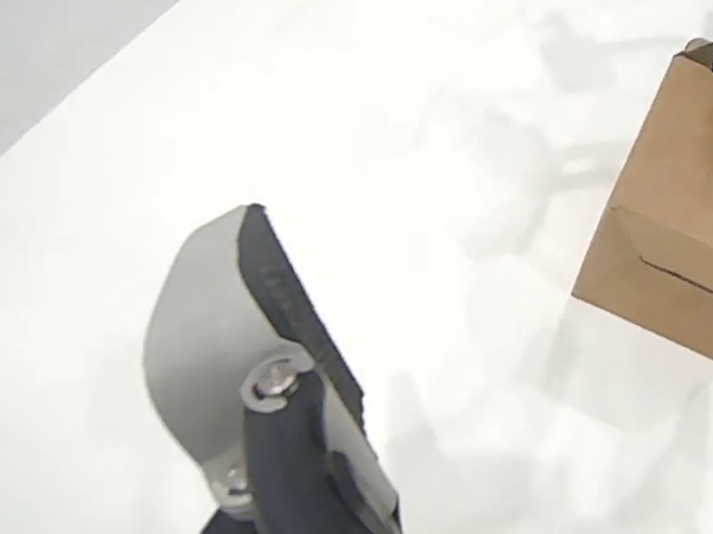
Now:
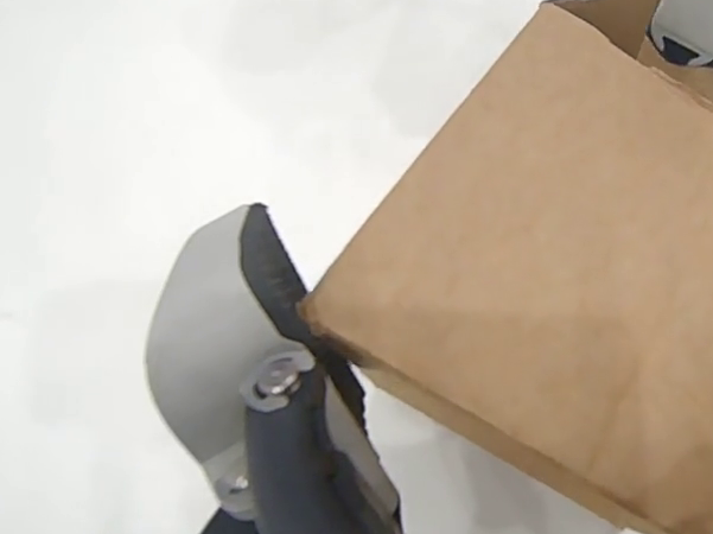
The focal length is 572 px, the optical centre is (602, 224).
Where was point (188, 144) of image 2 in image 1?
[426, 169]
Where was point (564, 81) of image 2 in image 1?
[700, 156]
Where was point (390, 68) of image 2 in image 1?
[554, 136]
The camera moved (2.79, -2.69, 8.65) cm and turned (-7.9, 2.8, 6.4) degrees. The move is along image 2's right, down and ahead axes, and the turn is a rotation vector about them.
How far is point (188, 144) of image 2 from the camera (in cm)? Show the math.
Same point in image 1: (426, 169)
Lens distortion: too large to triangulate
Estimated depth ≈ 17.1 cm
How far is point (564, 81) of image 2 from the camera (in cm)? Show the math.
Same point in image 1: (700, 156)
Lens distortion: small
Without the rotation = (700, 156) rotated by (7.9, -2.8, -6.4) degrees = (661, 66)
Disparity in x = 661 − 564 = 97 px
Pixels from centre = 661 − 602 = 59 px
Depth = (focal length × move right − pixels from centre × move ahead) / disparity = (572 × 2.79 − 59 × 8.65) / 97 = (1595.88 − 510.35) / 97 = 1085.53 / 97 = 11.2 cm
